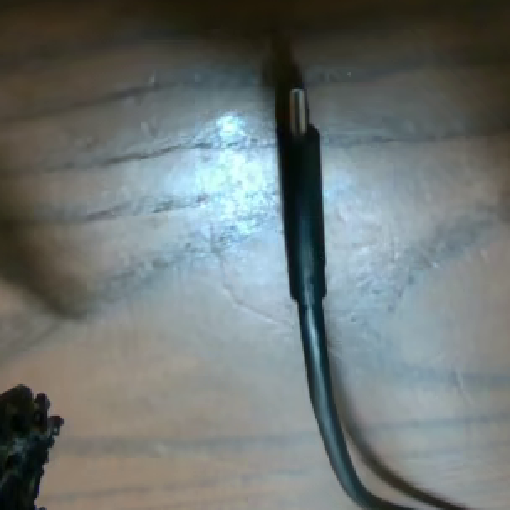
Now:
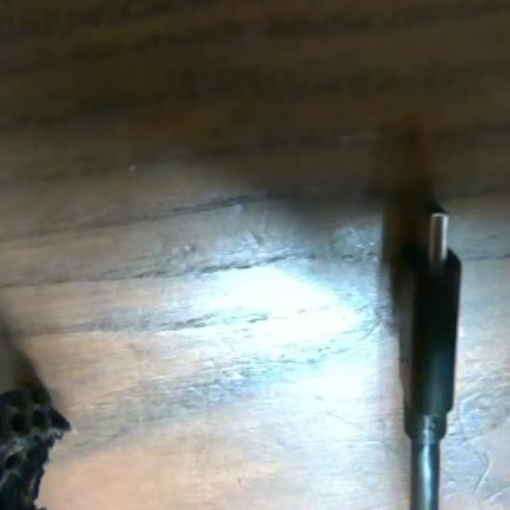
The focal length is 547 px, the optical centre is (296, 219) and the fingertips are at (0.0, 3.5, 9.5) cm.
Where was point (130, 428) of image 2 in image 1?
[60, 325]
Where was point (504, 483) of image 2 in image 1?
[408, 368]
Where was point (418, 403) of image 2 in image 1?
[295, 268]
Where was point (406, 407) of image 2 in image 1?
[289, 278]
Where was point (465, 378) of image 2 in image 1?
[356, 262]
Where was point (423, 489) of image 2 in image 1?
[312, 349]
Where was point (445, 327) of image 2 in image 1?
[308, 195]
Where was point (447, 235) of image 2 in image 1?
[307, 111]
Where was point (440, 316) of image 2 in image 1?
[303, 184]
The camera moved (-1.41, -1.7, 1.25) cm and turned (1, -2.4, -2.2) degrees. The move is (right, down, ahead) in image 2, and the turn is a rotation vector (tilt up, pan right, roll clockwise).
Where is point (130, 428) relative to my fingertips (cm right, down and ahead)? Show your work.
Match in image 1: (60, 325)
Lens distortion: small
Corrected for the turn = (60, 325) rotated by (-1, 2.4, 2.2) degrees = (82, 324)
Parallax in y = 324 - 428 = -104 px
Pixels from centre = 324 - 219 = 105 px
Depth = (focal length * move down - pixels from centre * move ahead) / parallax = (547 * (-1.7) - 105 * 1.25) / (-104) = (-929.9 - 131.25) / (-104) = -1061.15 / (-104) = 10.2 cm
Right of the camera = (x - centre x) * depth / focal length = (130 - 296) * 10.2 / 547 = -3.1 cm
Down from the camera = (y - centre y) * depth / focal length = (428 - 219) * 10.2 / 547 = 3.9 cm
From the fingertips = (right, down, depth) - fingertips = (-3.1, 3.9, 10.2) - (0.0, 3.5, 9.5) = (-3.1, 0.4, 0.7) cm
Is that point where the fingertips would close? maybe
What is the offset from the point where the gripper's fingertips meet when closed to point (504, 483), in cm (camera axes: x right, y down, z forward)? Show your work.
Match in image 1: (408, 368)
Lens distortion: small
Corrected for the turn = (408, 368) rotated by (-1, 2.4, 2.2) degrees = (427, 384)
Parallax in y = 384 - 483 = -99 px
Pixels from centre = 384 - 219 = 165 px
Depth = (focal length * move down - pixels from centre * move ahead) / parallax = (547 * (-1.7) - 165 * 1.25) / (-99) = (-929.9 - 206.25) / (-99) = -1136.15 / (-99) = 11.5 cm
Right of the camera = (x - centre x) * depth / focal length = (504 - 296) * 11.5 / 547 = 4.4 cm
Down from the camera = (y - centre y) * depth / focal length = (483 - 219) * 11.5 / 547 = 5.6 cm
From the fingertips = (right, down, depth) - fingertips = (4.4, 5.6, 11.5) - (0.0, 3.5, 9.5) = (4.4, 2.1, 2.0) cm
Is that point where the fingertips would close? no
